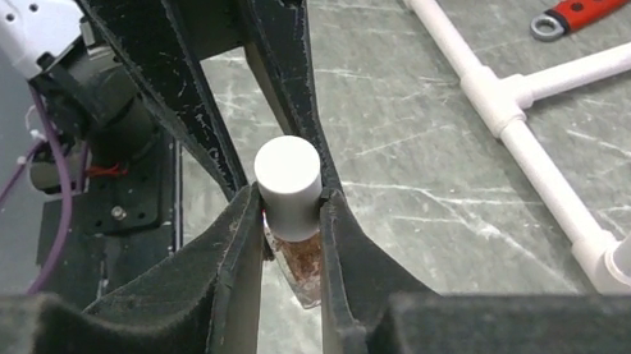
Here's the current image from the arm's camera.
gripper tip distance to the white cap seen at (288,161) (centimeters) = 2.1
